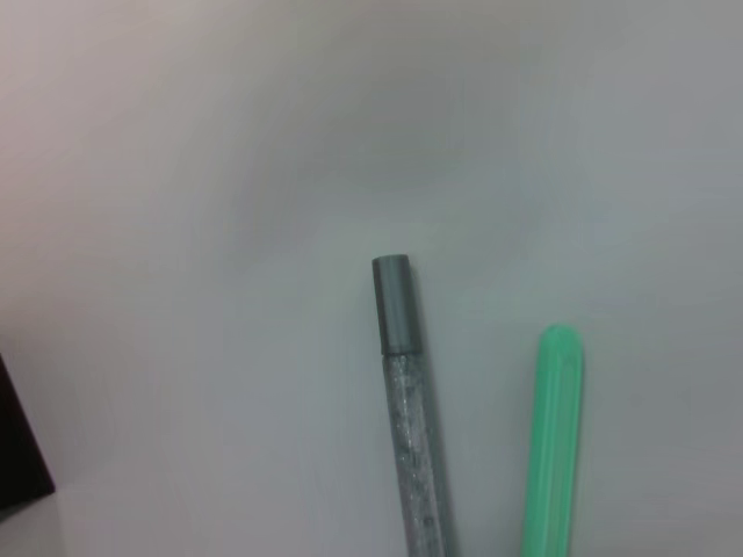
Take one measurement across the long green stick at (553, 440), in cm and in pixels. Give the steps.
Physical size: about 1.3 cm
Opposite edges: (531, 439), (577, 443)
Size in pixels = sqrt((577 - 531)^2 + (443 - 439)^2) = 46 px
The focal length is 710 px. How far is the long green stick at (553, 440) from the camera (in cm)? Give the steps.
Depth = focal length * physical size / size in pixels = 710 * 1.3 / 46 = 20.1 cm
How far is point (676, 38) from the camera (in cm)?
22.3
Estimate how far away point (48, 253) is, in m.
0.277
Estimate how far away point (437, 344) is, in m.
0.235
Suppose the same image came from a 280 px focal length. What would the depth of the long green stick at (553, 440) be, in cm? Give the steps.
Depth = focal length * physical size / size in pixels = 280 * 1.3 / 46 = 7.9 cm
